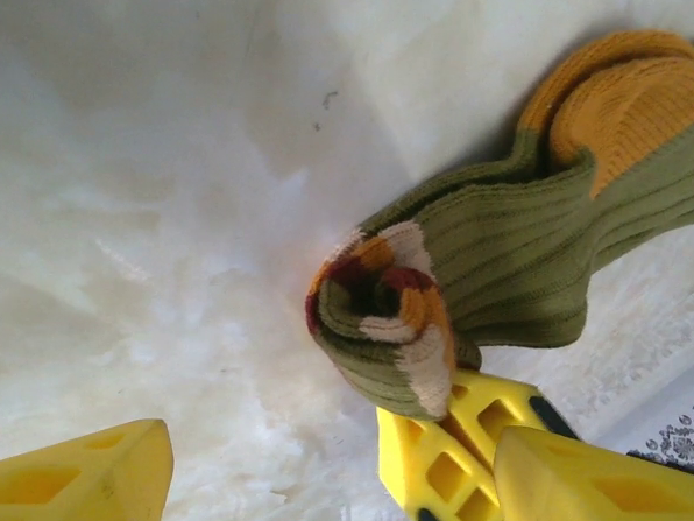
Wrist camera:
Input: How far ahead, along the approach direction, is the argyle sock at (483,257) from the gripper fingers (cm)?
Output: 5.3 centimeters.
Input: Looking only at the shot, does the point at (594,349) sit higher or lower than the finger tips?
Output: Higher.
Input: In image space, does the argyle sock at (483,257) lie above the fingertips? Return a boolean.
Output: True.
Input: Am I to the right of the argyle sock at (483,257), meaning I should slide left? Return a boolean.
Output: False
